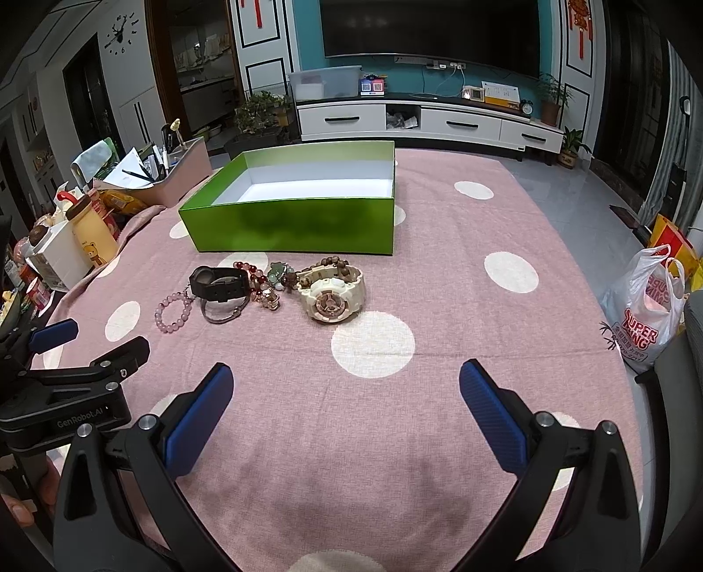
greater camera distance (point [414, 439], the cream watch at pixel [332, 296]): the cream watch at pixel [332, 296]
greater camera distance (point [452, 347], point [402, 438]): point [452, 347]
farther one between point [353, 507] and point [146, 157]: point [146, 157]
